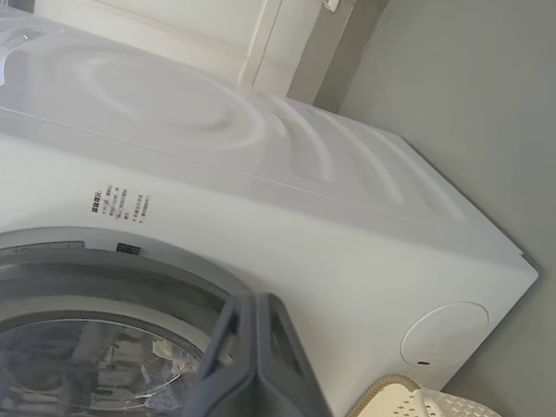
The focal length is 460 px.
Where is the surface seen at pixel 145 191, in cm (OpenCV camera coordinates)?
(-10.8, -1.4, 36.3)

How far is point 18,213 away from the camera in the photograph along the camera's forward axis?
353mm

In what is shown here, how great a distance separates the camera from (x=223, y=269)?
41.2 cm

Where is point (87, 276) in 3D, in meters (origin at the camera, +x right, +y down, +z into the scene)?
(-0.154, 0.055, 0.354)

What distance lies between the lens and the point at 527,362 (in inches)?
19.52

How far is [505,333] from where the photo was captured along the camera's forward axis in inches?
20.87

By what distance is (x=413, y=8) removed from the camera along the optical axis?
2.896 feet

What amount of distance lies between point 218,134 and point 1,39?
274 mm

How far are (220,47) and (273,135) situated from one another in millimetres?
599

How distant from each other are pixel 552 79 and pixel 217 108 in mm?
394

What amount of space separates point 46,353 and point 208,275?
20.5 cm

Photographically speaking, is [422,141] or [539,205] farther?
[422,141]

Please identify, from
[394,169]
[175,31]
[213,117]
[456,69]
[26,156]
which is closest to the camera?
[26,156]

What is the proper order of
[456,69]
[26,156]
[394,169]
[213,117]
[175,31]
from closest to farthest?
[26,156]
[213,117]
[394,169]
[456,69]
[175,31]

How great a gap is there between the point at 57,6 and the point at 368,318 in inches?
36.50

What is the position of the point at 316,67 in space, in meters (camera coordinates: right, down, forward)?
(0.085, -0.315, 1.040)

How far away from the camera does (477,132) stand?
652 mm

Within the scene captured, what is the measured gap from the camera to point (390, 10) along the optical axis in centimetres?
97.4

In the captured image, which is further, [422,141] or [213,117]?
[422,141]

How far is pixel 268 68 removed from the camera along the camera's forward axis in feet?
3.682

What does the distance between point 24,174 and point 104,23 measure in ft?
2.554

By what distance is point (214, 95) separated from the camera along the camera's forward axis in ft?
1.923

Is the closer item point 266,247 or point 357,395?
point 266,247
